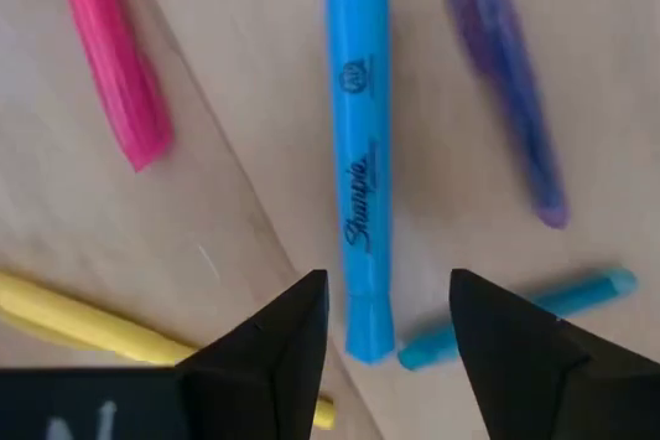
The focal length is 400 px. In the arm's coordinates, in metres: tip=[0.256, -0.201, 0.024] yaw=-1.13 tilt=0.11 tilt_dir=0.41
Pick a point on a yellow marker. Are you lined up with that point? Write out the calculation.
Yellow marker: at (40, 311)
Spot straight below the gripper: (387, 265)
Offset right in the picture ≈ -0.122 m
Offset up in the picture ≈ -0.019 m
Picture right, in the arm's axes = (cos(yaw), sin(yaw)) = (cos(-1.13), sin(-1.13)) = (0.427, -0.904)
Picture up, in the arm's axes = (-sin(yaw), cos(yaw)) = (0.904, 0.427)
Move = offset right × picture right + offset up × picture up = -0.122 × (0.427, -0.904) + (-0.019) × (0.904, 0.427) = (-0.069, 0.102) m
Target = tip + move = (0.256, -0.201) + (-0.069, 0.102) = (0.187, -0.099) m
Distance to move = √((-0.069)² + 0.102²) = 0.123 m
Lined up (within 0.02 m)? 0.123 ≥ 0.02, so no
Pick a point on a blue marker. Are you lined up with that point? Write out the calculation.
Blue marker: at (368, 310)
Spot straight below the gripper: (387, 265)
Offset right in the picture ≈ -0.006 m
Offset up in the picture ≈ -0.016 m
Picture right, in the arm's axes = (cos(yaw), sin(yaw)) = (cos(-1.13), sin(-1.13)) = (0.427, -0.904)
Picture up, in the arm's axes = (-sin(yaw), cos(yaw)) = (0.904, 0.427)
Move = offset right × picture right + offset up × picture up = -0.006 × (0.427, -0.904) + (-0.016) × (0.904, 0.427) = (-0.017, -0.001) m
Target = tip + move = (0.256, -0.201) + (-0.017, -0.001) = (0.239, -0.202) m
Distance to move = √((-0.017)² + (-0.001)²) = 0.017 m
Lined up (within 0.02 m)? 0.017 < 0.02, so yes
